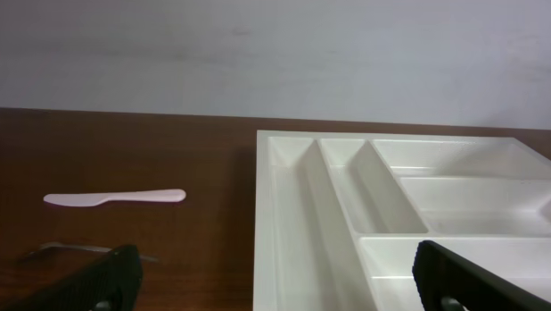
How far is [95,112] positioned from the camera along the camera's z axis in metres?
0.600

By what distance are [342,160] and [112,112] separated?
47.9 centimetres

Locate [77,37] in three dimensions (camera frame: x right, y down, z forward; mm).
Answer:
(-367, -219, 537)

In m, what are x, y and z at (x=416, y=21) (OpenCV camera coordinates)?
(0.269, -0.255, 0.541)

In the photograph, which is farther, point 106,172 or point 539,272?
point 106,172

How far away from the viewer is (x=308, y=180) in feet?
1.459

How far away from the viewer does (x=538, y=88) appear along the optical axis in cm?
61.1

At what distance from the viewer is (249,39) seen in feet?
1.803

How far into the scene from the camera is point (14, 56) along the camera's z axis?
548 mm

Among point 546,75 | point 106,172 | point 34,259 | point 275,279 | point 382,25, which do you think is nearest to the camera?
point 275,279

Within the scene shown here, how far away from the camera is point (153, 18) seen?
52.7 centimetres

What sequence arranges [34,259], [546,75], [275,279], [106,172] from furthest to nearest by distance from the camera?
[546,75]
[106,172]
[34,259]
[275,279]

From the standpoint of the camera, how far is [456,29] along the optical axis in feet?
1.808

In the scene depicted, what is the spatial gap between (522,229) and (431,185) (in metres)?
0.127

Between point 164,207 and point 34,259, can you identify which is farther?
point 164,207

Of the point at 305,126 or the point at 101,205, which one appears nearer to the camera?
the point at 101,205

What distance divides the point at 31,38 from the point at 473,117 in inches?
35.86

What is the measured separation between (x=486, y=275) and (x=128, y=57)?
0.630 metres

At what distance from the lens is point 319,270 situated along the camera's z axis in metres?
0.307

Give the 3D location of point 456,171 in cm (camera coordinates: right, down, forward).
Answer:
(30.4, 2.6, 47.8)

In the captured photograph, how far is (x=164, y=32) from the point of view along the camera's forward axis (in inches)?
21.22

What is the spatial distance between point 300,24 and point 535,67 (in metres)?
0.502

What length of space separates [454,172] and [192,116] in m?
0.501
